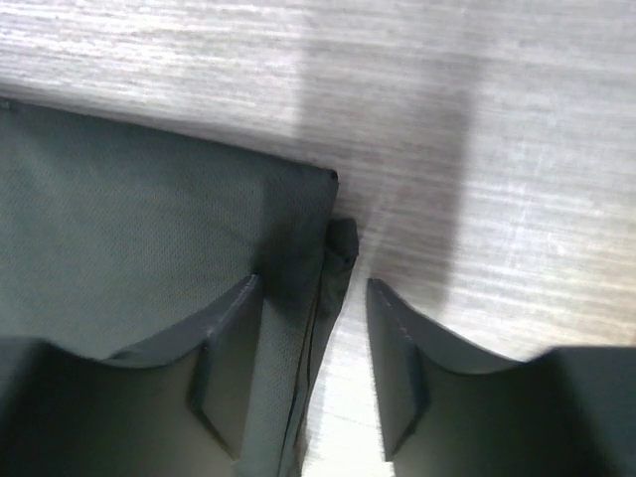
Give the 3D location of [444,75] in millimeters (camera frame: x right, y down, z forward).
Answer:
(38, -50, 118)

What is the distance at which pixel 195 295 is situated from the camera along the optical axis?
157mm

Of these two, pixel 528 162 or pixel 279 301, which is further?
pixel 279 301

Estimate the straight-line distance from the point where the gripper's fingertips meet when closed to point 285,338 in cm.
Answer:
2.3

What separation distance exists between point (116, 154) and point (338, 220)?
8.6 centimetres

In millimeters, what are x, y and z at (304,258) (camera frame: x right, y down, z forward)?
(-5, 7, 140)

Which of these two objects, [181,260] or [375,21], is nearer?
[375,21]

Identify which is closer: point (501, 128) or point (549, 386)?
point (549, 386)

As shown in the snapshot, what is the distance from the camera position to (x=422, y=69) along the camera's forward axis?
119mm

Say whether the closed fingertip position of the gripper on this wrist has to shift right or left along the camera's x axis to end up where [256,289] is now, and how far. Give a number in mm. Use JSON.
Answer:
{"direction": "left", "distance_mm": 19}

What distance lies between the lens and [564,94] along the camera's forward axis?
0.112 m

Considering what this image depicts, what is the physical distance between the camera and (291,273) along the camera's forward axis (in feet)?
0.468

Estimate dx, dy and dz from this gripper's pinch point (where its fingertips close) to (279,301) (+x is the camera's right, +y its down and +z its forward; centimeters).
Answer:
(-1.2, 0.6, -0.2)

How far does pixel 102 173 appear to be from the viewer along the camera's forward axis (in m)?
0.146

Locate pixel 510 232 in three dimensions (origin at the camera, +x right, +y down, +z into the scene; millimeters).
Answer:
(64, -2, 130)

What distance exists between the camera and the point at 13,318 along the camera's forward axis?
0.628 feet

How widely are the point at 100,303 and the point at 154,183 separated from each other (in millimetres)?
67

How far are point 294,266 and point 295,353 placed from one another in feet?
0.120

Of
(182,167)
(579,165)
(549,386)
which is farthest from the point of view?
(182,167)

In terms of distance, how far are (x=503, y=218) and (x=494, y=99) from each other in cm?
3.8

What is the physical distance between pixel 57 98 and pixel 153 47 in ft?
0.178

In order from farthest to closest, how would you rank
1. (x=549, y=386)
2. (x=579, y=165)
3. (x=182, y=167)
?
(x=182, y=167) → (x=579, y=165) → (x=549, y=386)

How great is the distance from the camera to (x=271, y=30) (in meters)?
0.127

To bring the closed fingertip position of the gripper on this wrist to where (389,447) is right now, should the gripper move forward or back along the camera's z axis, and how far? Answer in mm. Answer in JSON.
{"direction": "back", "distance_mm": 47}

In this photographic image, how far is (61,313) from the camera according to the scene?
0.180 metres

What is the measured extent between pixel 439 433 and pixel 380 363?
5.3cm

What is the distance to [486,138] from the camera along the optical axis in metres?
0.122
